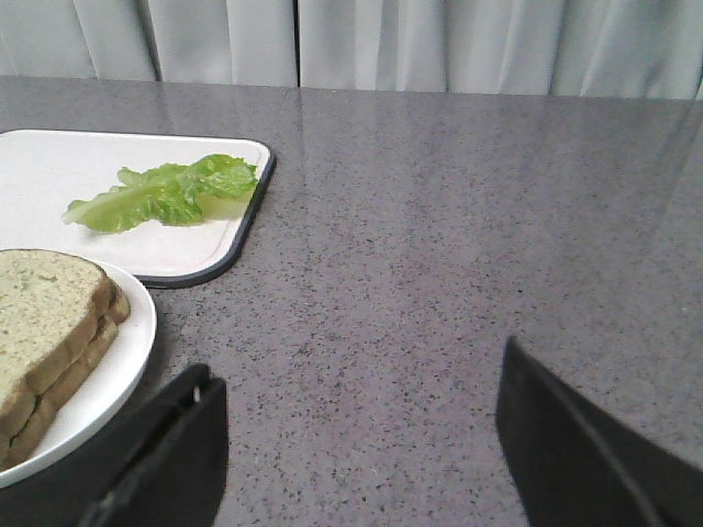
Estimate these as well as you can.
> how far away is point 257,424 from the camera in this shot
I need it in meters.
0.309 m
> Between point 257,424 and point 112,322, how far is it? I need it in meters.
0.119 m
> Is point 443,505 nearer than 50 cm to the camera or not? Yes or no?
yes
